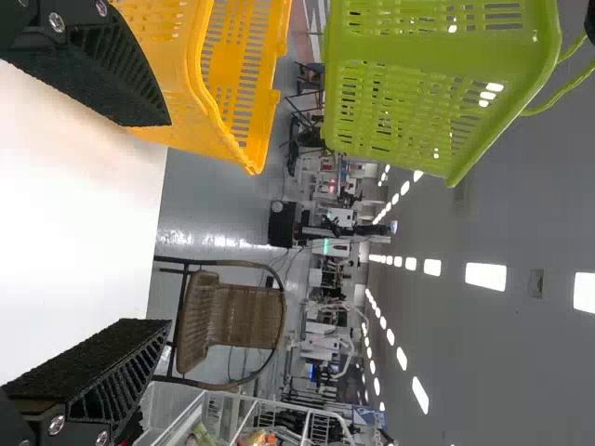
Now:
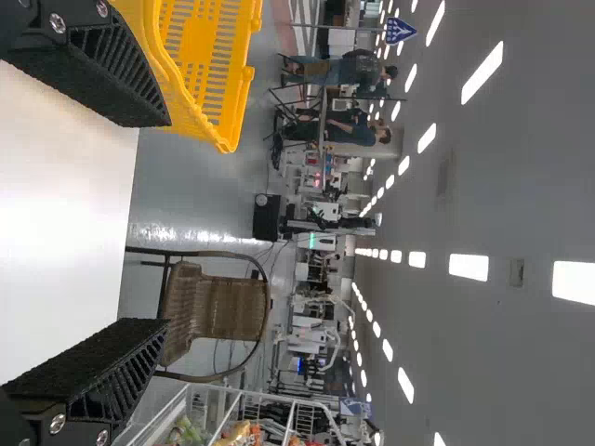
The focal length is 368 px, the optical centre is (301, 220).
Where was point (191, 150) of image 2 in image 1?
[209, 159]
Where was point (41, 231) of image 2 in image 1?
[79, 250]
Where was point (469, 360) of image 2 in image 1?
[487, 372]
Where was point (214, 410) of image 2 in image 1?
[227, 416]
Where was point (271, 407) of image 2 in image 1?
[283, 414]
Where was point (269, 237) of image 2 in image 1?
[284, 243]
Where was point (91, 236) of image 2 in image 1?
[123, 253]
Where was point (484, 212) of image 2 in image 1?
[502, 220]
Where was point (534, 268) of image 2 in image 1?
[554, 279]
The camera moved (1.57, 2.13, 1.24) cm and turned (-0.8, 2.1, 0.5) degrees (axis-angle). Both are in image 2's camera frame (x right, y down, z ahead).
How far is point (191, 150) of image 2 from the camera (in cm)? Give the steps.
Same point in image 1: (209, 159)
Lens distortion: small
Without the rotation = (209, 159) rotated by (0.8, -2.1, -0.5) degrees = (194, 154)
Disparity in y = 154 - 150 = 4 px, too small to triangulate
Depth ≈ 257.9 cm
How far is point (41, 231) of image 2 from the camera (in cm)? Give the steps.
Same point in image 1: (79, 250)
Lens distortion: small
Without the rotation = (79, 250) rotated by (0.8, -2.1, -0.5) degrees = (61, 248)
Disparity in x = 61 - 41 = 20 px
Pixels from centre = 61 - 301 = -240 px
Depth = (focal length × move right - pixels from centre × move ahead) / disparity = (368 × 1.57 - (-240) × 1.24) / 20 = (577.76 - (-297.6)) / 20 = 875.36 / 20 = 43.8 cm
